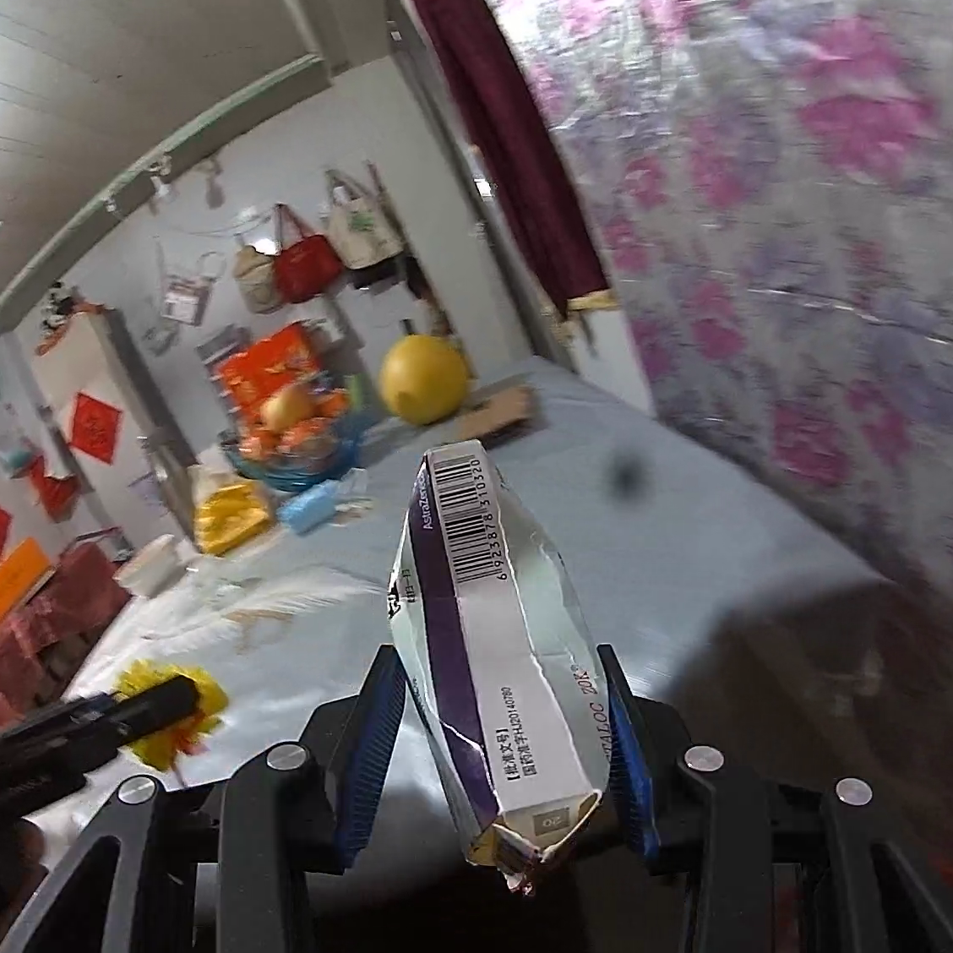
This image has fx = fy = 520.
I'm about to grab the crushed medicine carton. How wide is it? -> roughly 39 mm
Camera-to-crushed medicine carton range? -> roughly 109 mm
